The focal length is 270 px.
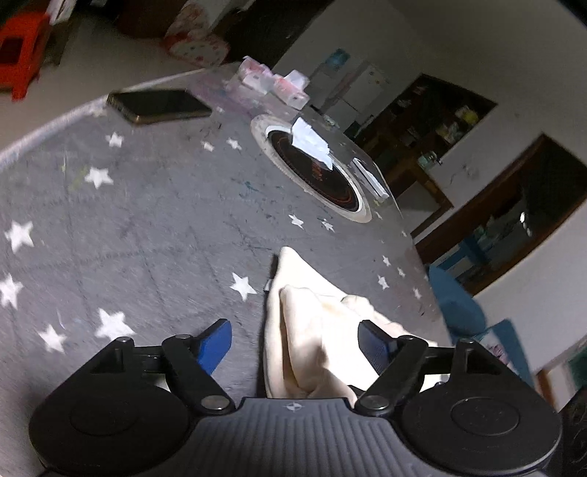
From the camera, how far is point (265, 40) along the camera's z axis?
3.446m

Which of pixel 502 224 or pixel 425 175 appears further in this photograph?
pixel 502 224

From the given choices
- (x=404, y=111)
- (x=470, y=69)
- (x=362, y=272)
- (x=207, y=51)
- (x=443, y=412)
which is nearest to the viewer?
(x=443, y=412)

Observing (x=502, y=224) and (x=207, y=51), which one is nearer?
(x=207, y=51)

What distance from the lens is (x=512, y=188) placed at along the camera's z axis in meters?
1.947

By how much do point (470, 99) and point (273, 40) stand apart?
3.212 m

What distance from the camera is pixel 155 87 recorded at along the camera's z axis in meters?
0.328

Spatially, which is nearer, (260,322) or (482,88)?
(260,322)

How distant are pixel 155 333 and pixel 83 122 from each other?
0.787 feet

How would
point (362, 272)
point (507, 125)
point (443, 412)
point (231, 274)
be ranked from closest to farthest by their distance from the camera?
point (443, 412) → point (231, 274) → point (362, 272) → point (507, 125)

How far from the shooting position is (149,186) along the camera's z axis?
214 mm

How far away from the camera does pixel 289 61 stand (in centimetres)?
376.1

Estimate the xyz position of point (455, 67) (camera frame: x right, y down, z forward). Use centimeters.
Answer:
(259.8, -308.3, 300.8)

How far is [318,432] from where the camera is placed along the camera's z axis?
5.1cm

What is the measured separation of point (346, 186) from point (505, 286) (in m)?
1.781

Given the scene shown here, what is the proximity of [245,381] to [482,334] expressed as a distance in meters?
1.754

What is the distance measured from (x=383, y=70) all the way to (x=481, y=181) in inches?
119.55

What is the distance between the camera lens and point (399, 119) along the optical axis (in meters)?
3.881

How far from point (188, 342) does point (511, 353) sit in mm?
1847

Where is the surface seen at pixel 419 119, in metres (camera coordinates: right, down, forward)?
(1.907, -2.125, 3.489)

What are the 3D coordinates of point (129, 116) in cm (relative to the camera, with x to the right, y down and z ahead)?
(-19.1, -16.4, 24.1)

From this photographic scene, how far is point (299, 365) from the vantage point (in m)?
0.172

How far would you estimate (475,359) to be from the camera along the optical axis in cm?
7.9
